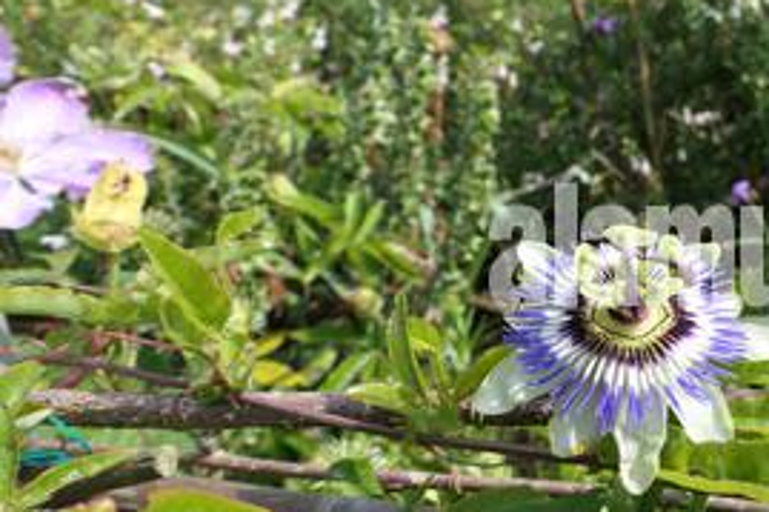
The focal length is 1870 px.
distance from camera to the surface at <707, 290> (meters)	0.543
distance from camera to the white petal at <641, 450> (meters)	0.502
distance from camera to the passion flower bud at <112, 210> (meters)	0.576
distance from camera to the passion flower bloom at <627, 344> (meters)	0.528
